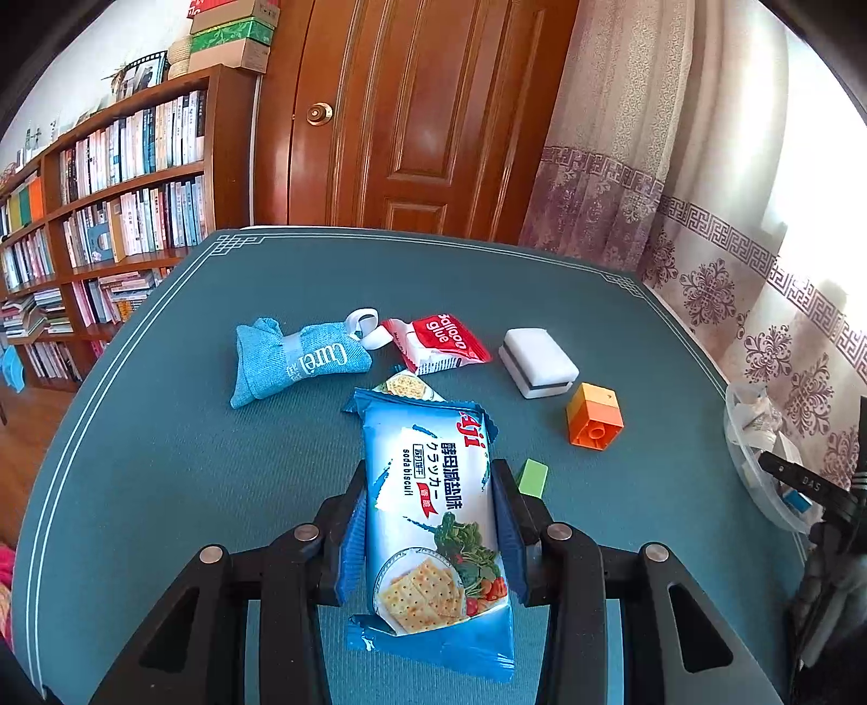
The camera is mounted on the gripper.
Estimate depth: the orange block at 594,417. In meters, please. 0.219 meters
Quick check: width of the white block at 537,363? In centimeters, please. 6.8 centimeters
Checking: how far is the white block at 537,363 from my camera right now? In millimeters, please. 254 millimeters
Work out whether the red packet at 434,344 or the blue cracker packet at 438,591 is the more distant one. The red packet
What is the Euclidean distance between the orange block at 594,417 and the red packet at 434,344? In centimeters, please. 13.2 centimeters
